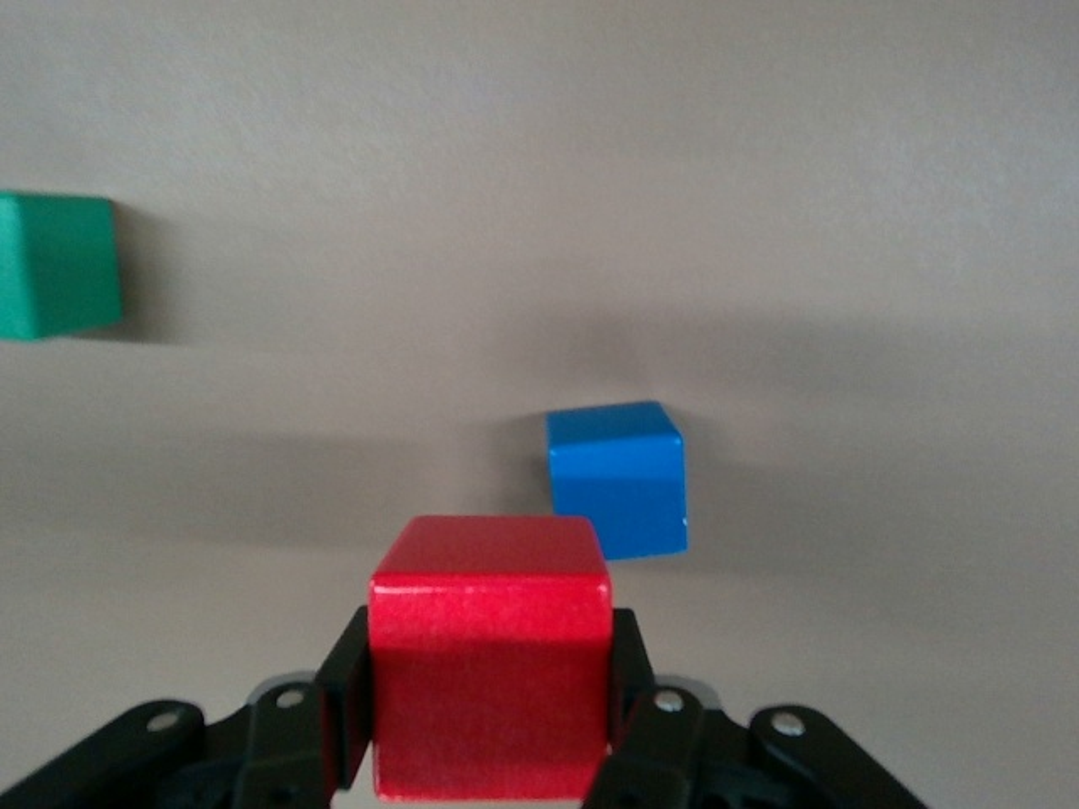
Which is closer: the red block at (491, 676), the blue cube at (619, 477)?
The red block
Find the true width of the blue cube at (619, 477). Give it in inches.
2.0 in
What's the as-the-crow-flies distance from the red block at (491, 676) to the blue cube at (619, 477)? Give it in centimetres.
11.8 cm
